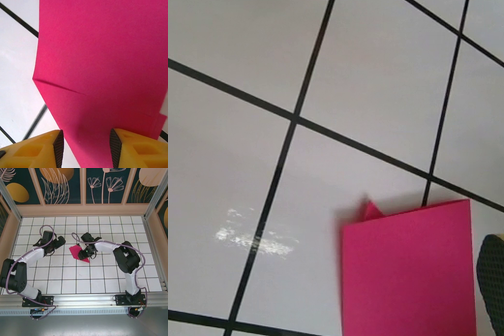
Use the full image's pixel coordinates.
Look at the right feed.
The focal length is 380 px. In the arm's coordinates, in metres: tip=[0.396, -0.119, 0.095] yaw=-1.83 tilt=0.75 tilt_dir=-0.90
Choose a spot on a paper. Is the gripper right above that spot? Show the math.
Paper: at (406, 274)
Where the gripper would land: (197, 210)
Error right in the image ≈ 0.116 m
Error up in the image ≈ -0.043 m
Image right, in the arm's axes = (cos(yaw), sin(yaw)) = (cos(-1.83), sin(-1.83)) = (-0.256, -0.967)
Image up, in the arm's axes = (-sin(yaw), cos(yaw)) = (0.967, -0.256)
Move = error right × image right + error up × image up = 0.116 × (-0.256, -0.967) + (-0.043) × (0.967, -0.256) = (-0.071, -0.101) m
Goal = tip + move = (0.396, -0.119) + (-0.071, -0.101) = (0.325, -0.220) m
Length of the move = √((-0.071)² + (-0.101)²) = 0.123 m
Lined up (within 0.02 m)? 0.123 ≥ 0.02, so no
